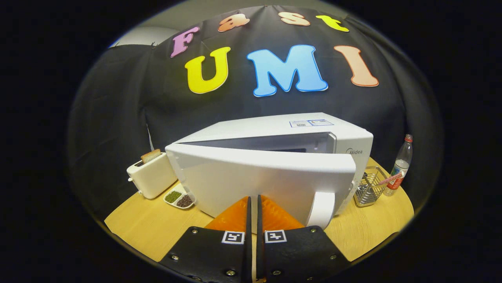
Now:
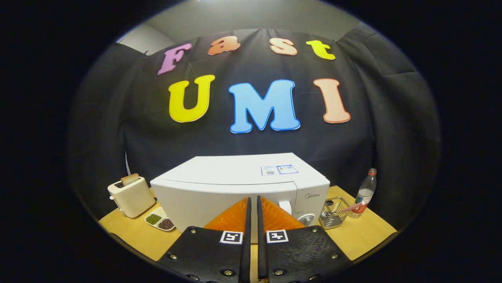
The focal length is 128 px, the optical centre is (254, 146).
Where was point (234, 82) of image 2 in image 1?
[251, 50]
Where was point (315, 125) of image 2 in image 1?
[343, 88]
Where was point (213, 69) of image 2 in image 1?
[227, 42]
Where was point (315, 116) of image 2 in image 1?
[341, 79]
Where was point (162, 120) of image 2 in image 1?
[182, 95]
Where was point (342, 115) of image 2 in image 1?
[370, 80]
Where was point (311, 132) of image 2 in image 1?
[340, 94]
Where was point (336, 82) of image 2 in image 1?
[357, 50]
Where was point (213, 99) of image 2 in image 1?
[231, 68]
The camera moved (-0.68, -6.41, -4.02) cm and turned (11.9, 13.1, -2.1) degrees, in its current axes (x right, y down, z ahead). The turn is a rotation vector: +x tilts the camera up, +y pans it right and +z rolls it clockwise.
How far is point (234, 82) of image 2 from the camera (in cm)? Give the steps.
Match in image 1: (251, 50)
Lens distortion: too large to triangulate
Depth by eye ≈ 61.7 cm
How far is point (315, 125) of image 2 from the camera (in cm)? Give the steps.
Match in image 1: (343, 88)
Lens distortion: too large to triangulate
Depth by eye ≈ 56.8 cm
